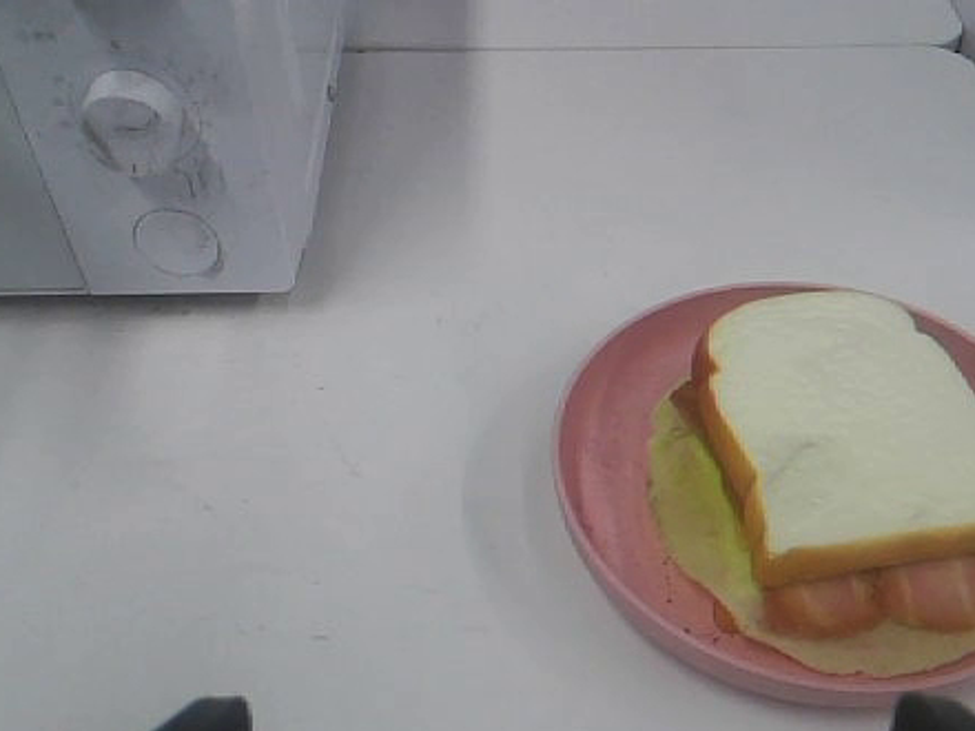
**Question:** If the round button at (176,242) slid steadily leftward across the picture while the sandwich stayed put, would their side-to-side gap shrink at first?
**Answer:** no

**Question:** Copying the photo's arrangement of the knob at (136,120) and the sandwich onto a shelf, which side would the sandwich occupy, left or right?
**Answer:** right

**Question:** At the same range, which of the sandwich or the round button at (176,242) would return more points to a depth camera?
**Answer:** the sandwich

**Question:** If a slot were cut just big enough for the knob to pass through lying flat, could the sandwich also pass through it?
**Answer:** no

